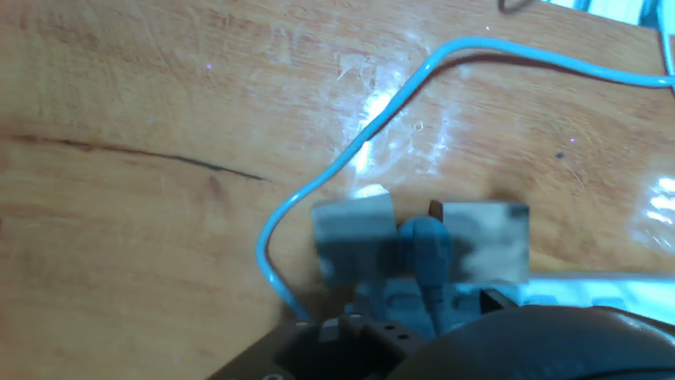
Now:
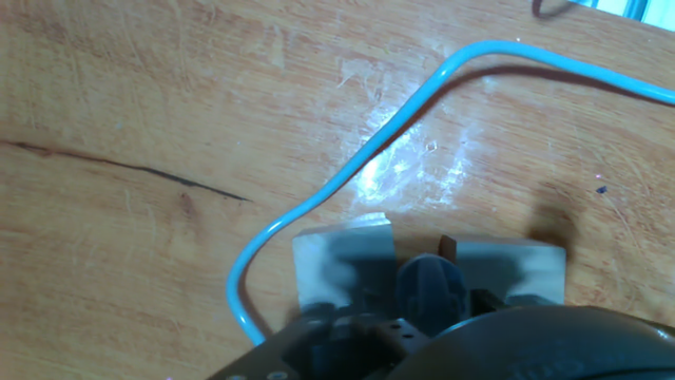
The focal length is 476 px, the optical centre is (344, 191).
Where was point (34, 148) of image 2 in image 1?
[77, 144]
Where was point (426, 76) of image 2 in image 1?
[413, 67]
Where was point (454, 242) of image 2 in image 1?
[441, 205]
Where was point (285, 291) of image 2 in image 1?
[303, 254]
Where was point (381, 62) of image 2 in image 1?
[373, 56]
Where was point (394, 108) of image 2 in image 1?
[387, 95]
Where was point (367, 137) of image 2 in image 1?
[365, 121]
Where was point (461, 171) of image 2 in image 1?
[444, 146]
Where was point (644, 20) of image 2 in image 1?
[590, 11]
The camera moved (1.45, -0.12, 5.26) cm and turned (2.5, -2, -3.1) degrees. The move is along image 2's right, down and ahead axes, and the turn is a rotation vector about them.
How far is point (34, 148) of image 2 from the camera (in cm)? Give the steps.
In image 1: (77, 144)
Lens distortion: small
Without the rotation = (77, 144) rotated by (-2.5, 2, 3.1) degrees = (102, 152)
Parallax in x = 102 - 34 = 68 px
Pixels from centre = 102 - 344 = -242 px
Depth = (focal length * move right - pixels from centre * move ahead) / parallax = (476 * 1.45 - (-242) * 5.26) / 68 = (690.2 - (-1272.92)) / 68 = 1963.12 / 68 = 28.9 cm
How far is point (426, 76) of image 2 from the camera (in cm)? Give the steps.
In image 1: (413, 67)
Lens distortion: small
Without the rotation = (413, 67) rotated by (-2.5, 2, 3.1) degrees = (435, 93)
Parallax in y = 93 - 76 = 17 px
Pixels from centre = 93 - 191 = -98 px
Depth = (focal length * move down - pixels from centre * move ahead) / parallax = (476 * (-0.12) - (-98) * 5.26) / 17 = (-57.12 - (-515.48)) / 17 = 458.36 / 17 = 27.0 cm
